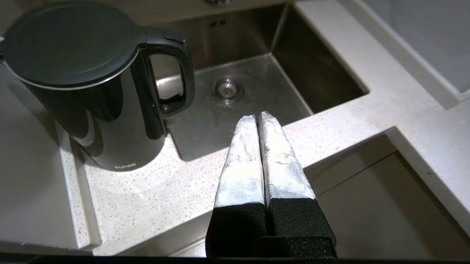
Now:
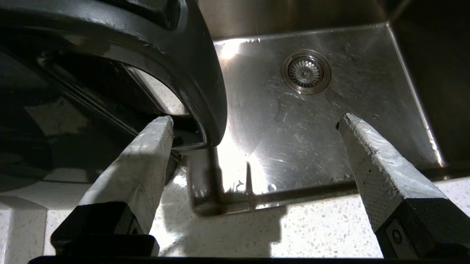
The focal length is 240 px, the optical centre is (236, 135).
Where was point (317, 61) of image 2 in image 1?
[233, 81]
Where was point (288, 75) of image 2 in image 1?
[217, 94]
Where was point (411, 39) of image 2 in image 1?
[284, 60]
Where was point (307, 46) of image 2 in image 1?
[224, 74]
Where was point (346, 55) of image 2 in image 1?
[250, 75]
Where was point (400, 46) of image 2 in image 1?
[280, 65]
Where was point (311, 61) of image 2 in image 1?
[229, 82]
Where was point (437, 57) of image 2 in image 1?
[299, 67]
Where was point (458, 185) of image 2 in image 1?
[311, 118]
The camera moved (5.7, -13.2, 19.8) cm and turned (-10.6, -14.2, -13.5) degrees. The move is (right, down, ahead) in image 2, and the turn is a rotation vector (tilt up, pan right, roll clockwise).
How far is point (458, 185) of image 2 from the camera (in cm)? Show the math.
Same point in image 1: (311, 118)
Lens distortion: small
Without the rotation = (311, 118) rotated by (10.6, 14.2, 13.5) degrees = (394, 96)
Parallax in y = 96 − 185 = -89 px
Pixels from centre = 96 − 135 = -39 px
Depth = (focal length × move down − pixels from centre × move ahead) / parallax = (240 × (-13.2) − (-39) × 19.8) / (-89) = (-3168 − (-772.2)) / (-89) = -2395.8 / (-89) = 26.9 cm
